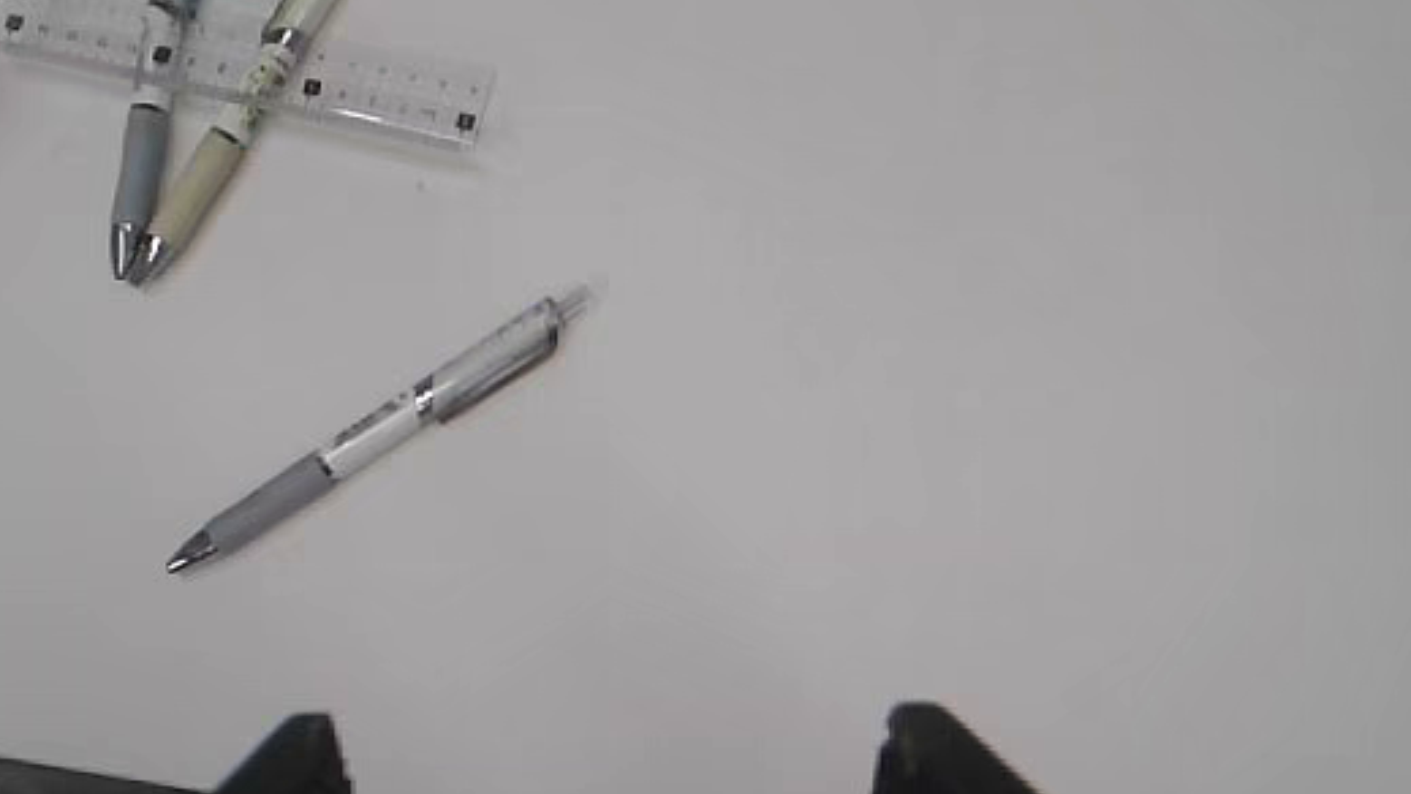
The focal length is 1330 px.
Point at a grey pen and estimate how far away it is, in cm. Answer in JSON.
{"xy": [528, 341], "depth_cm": 39.9}
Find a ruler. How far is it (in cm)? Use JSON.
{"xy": [352, 85], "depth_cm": 41.8}
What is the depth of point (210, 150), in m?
0.415
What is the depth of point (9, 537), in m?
0.406
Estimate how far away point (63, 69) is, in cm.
43.5
